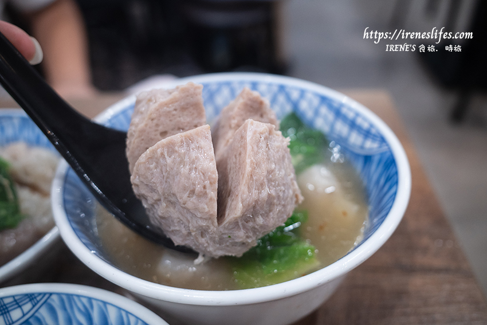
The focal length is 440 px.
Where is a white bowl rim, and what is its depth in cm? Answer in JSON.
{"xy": [266, 290], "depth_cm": 13.7}
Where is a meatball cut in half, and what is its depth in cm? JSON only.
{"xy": [254, 187], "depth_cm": 14.3}
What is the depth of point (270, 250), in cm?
17.6
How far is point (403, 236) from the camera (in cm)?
21.2
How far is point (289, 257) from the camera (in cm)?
17.3
